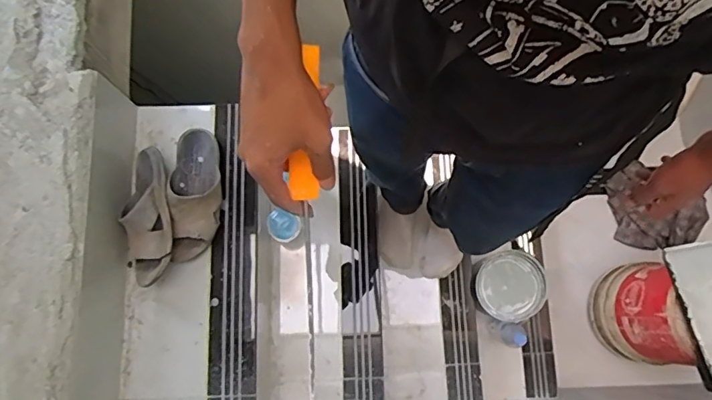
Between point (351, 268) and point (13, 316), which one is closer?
point (13, 316)

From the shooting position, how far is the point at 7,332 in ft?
2.77

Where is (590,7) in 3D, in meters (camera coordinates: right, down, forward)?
(0.155, -0.127, 0.337)

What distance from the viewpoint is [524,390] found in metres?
1.58

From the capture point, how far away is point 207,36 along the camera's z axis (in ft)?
6.25

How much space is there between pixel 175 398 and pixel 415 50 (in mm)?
868

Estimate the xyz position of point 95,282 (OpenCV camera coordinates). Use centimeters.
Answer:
(-53.3, 16.9, 104.0)

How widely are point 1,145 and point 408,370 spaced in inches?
42.31

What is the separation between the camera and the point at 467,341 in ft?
4.66

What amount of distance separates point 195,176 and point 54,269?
0.32 meters

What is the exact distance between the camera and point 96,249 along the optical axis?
105.1cm

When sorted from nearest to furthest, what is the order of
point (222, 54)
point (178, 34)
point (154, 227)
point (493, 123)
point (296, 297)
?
point (493, 123) < point (154, 227) < point (296, 297) < point (178, 34) < point (222, 54)

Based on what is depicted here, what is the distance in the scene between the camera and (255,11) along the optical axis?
1.272ft

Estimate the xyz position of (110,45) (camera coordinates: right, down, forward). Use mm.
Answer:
(-531, -334, 1102)

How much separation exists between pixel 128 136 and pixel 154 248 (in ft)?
0.97

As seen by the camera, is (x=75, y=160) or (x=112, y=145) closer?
(x=75, y=160)

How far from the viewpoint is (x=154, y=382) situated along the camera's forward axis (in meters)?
1.01

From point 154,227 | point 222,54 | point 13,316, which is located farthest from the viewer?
point 222,54

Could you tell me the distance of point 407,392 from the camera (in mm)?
1378

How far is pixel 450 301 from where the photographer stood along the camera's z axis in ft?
4.66

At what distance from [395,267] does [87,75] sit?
0.89m

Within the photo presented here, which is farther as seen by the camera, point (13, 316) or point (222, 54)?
point (222, 54)

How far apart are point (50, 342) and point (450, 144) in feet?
2.39
